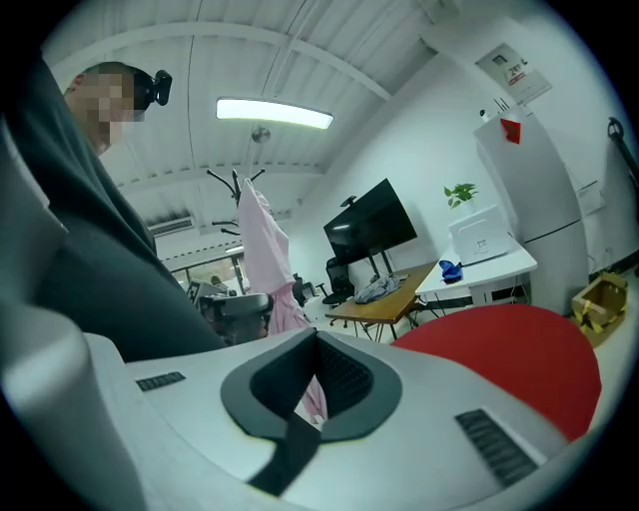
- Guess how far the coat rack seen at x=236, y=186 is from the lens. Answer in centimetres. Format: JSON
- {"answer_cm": 70.8}
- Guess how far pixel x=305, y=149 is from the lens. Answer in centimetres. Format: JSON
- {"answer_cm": 211.3}
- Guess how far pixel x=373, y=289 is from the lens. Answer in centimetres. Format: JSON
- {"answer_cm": 99.1}
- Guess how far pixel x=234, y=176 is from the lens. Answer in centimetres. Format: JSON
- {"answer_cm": 71.8}
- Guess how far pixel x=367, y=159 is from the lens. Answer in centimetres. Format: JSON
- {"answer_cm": 189.3}
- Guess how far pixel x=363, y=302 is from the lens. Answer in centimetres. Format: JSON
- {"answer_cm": 96.8}
